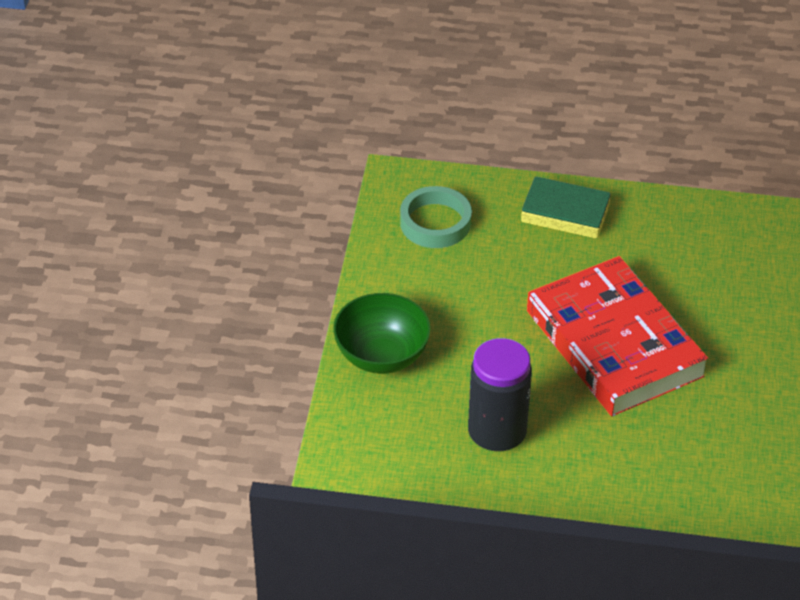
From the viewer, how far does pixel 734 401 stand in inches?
94.58

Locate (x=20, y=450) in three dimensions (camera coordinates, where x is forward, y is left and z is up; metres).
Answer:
(3.384, 0.670, -0.266)

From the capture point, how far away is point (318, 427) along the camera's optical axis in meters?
2.368

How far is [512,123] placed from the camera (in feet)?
13.098

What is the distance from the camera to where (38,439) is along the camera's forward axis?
11.160 ft

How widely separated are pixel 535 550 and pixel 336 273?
168.5 cm

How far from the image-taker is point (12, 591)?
10.429 feet

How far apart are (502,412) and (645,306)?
11.55 inches

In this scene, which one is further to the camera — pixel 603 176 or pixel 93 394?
pixel 603 176

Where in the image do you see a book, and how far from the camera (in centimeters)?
(616, 335), 242.9 centimeters

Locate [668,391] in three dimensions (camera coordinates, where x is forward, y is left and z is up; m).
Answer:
(2.411, -0.338, -0.115)

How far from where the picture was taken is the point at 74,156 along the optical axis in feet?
12.835

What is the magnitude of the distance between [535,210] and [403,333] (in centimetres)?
27.9

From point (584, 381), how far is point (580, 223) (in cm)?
26.6

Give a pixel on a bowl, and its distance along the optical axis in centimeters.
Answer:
(381,332), 247.1 centimeters

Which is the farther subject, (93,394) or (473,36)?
(473,36)

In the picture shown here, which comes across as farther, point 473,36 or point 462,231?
point 473,36

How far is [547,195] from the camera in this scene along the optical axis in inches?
103.16

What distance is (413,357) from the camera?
7.836 ft
